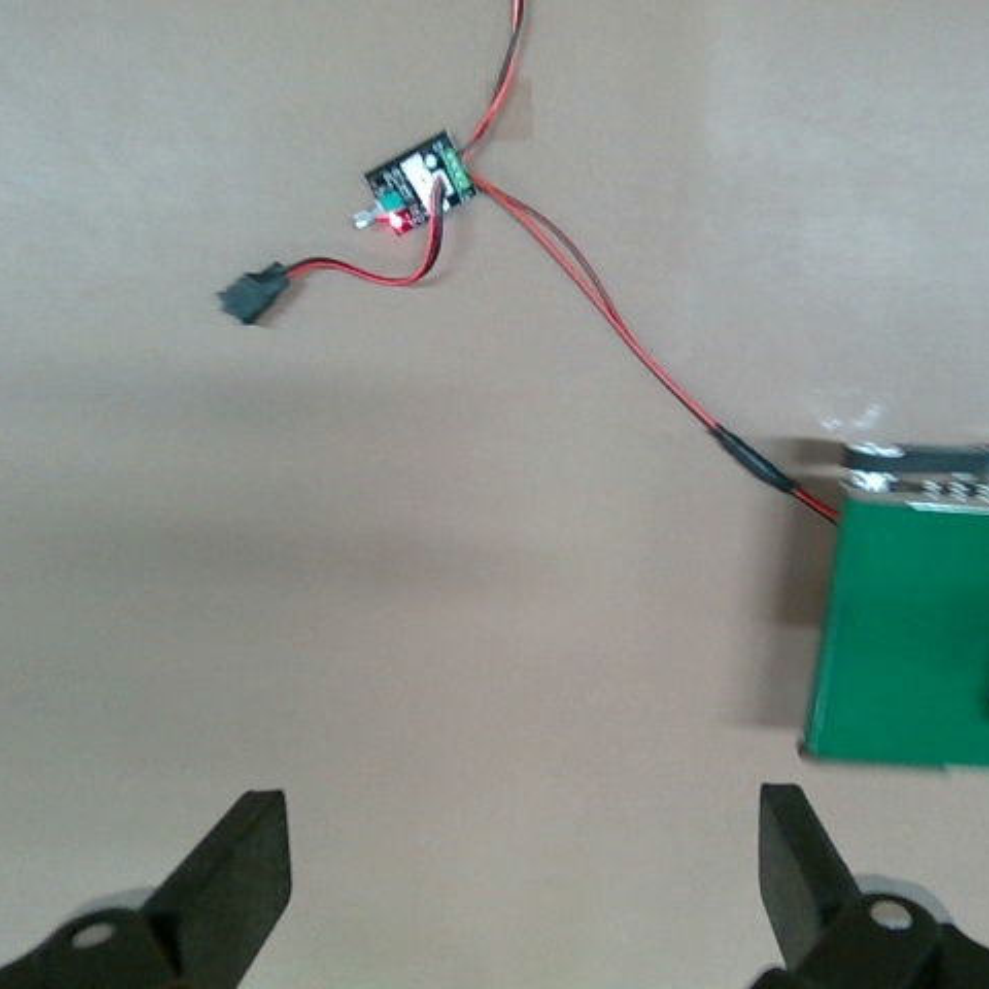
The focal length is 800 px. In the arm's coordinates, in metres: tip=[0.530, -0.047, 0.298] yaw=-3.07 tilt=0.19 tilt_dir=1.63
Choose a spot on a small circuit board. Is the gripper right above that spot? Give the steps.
Small circuit board: pixel (404, 180)
Spot straight below the gripper: (561, 460)
Error right in the picture ≈ -0.078 m
Error up in the picture ≈ 0.154 m
Picture right, in the arm's axes = (cos(yaw), sin(yaw)) = (cos(-3.07), sin(-3.07)) = (-0.997, -0.072)
Picture up, in the arm's axes = (-sin(yaw), cos(yaw)) = (0.072, -0.997)
Move = error right × picture right + error up × picture up = -0.078 × (-0.997, -0.072) + 0.154 × (0.072, -0.997) = (0.089, -0.148) m
New position = tip + move = (0.530, -0.047) + (0.089, -0.148) = (0.619, -0.195) m
Distance to move = √(0.089² + (-0.148)²) = 0.173 m
Lined up (within 0.02 m)? 0.173 ≥ 0.02, so no
